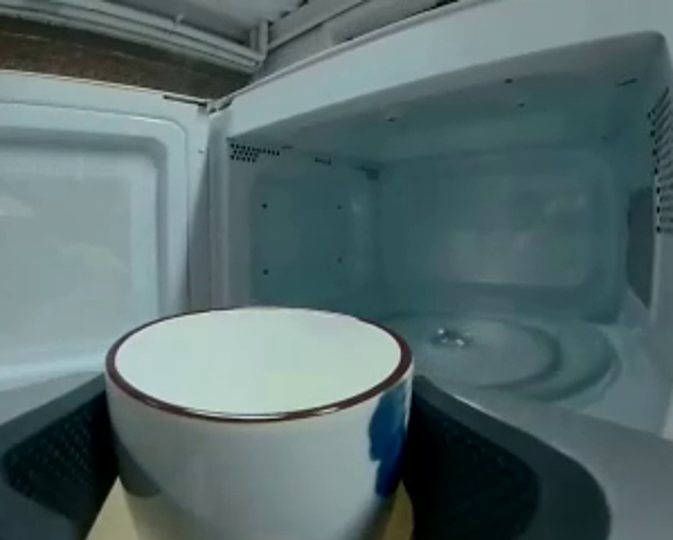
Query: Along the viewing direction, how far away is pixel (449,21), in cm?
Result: 14.3 cm
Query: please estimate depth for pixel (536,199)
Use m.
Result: 0.356 m
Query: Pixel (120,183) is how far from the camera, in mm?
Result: 209 mm
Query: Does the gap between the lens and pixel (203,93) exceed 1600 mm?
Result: yes
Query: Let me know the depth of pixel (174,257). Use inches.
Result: 9.3 in
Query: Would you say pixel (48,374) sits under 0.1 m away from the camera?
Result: no
